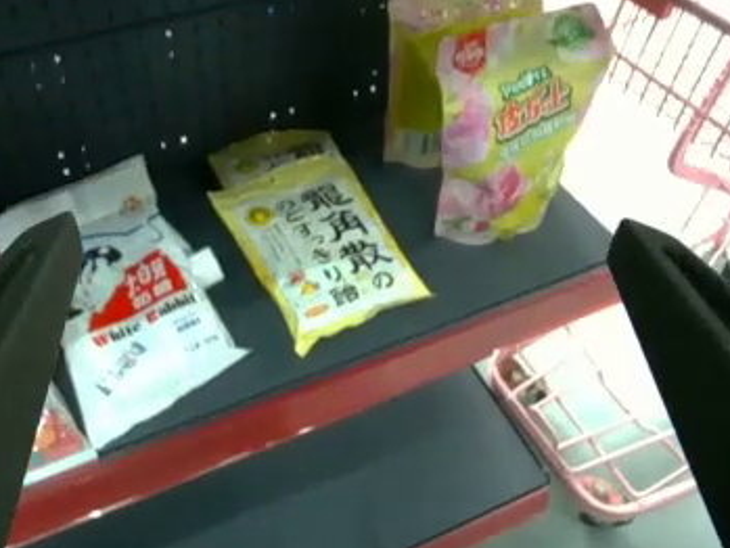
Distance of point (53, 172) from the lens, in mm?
~634 mm.
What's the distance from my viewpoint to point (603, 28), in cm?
~60.8 cm.
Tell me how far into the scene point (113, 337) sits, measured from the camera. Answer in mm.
~523 mm.
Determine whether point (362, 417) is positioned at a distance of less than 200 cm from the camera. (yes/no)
Yes.
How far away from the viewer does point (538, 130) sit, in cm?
~61.2 cm.
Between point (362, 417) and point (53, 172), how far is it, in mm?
~542 mm.
